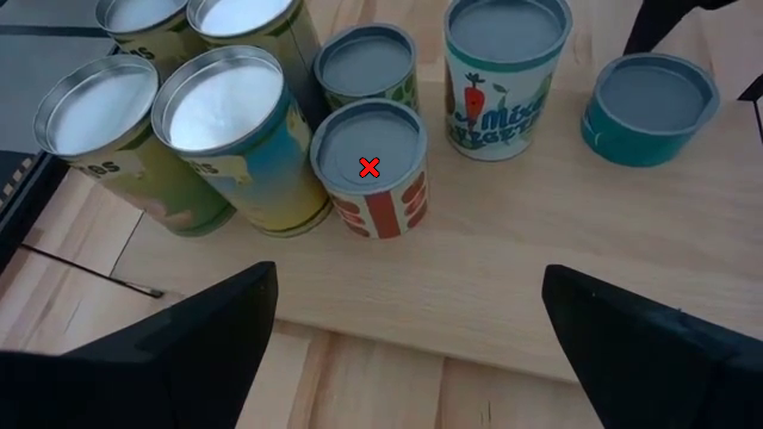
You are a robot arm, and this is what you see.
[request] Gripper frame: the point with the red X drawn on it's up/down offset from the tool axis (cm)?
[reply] up: 1.0 cm
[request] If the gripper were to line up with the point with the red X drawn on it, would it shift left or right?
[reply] left
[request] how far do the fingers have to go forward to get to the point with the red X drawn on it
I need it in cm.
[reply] 10.8 cm
